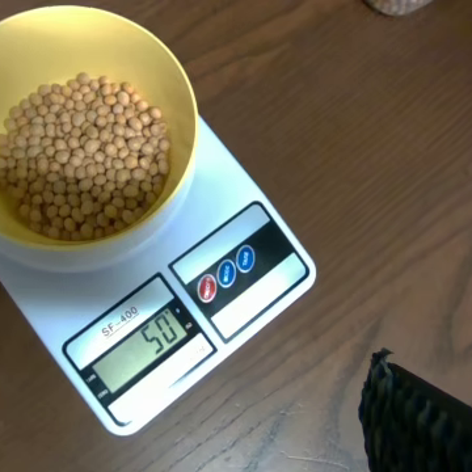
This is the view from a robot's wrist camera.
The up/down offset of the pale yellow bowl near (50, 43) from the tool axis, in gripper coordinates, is 0.066 m up.
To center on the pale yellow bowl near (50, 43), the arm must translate left.
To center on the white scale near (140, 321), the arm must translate left.
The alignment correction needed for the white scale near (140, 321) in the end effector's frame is 0.020 m left and 0.073 m down.
